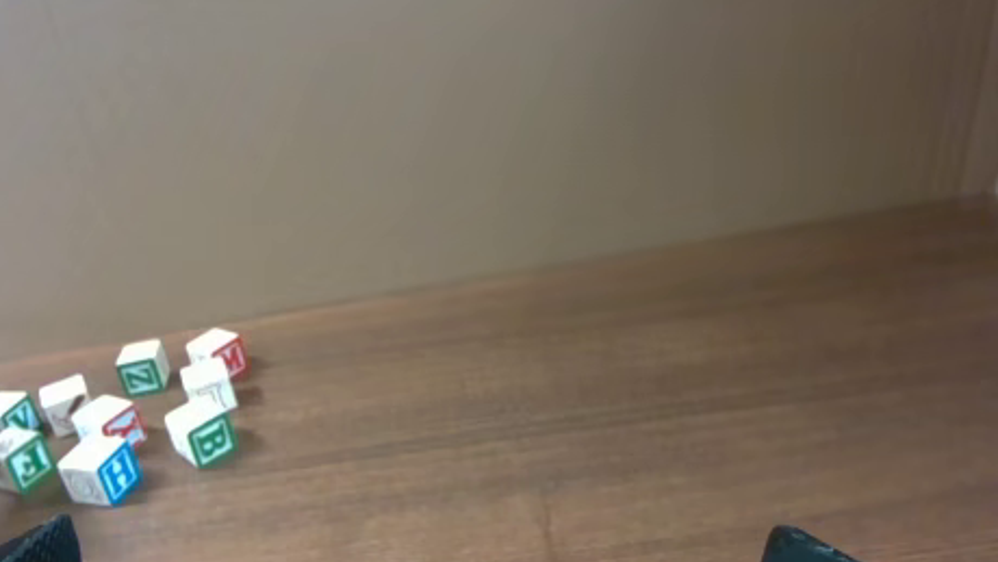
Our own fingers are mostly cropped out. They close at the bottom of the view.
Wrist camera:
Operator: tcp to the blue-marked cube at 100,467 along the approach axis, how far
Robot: 10.4 inches
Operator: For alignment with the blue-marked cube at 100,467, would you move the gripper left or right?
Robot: left
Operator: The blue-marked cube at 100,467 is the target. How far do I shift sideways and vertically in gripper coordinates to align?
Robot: 7.4 inches to the left and 7.5 inches down
